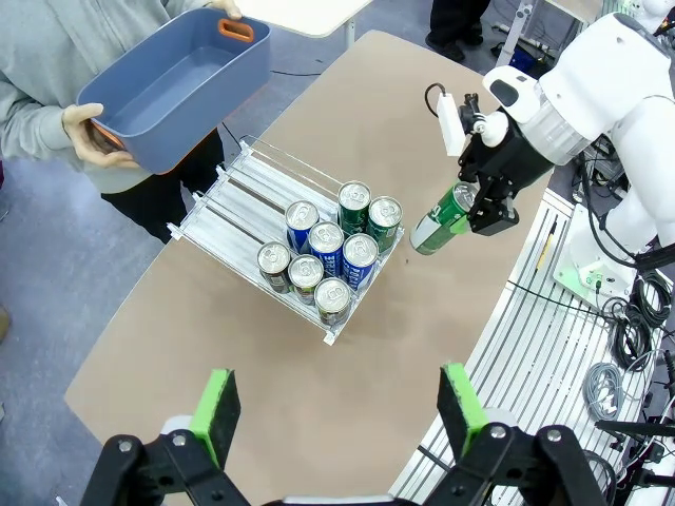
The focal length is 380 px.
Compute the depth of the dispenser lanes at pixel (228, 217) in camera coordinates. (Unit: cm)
That's 71.4 centimeters.
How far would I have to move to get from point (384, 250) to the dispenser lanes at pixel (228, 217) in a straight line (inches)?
Somewhere around 12.0 inches.
